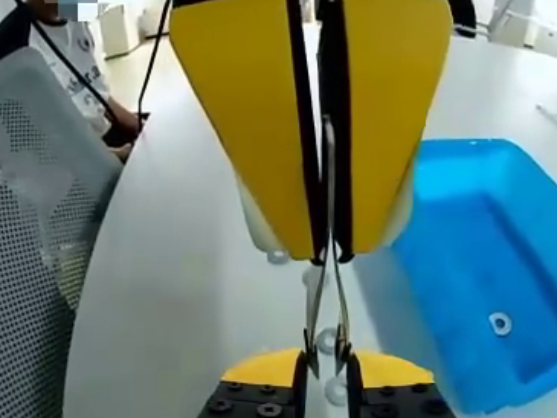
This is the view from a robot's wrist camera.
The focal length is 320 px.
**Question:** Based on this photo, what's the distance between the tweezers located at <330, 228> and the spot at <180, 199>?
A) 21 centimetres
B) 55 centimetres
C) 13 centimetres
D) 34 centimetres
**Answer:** A)

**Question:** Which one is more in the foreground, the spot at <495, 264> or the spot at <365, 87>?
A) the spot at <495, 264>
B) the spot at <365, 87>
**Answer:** B)

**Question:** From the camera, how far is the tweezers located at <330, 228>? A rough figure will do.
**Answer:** 6 centimetres.

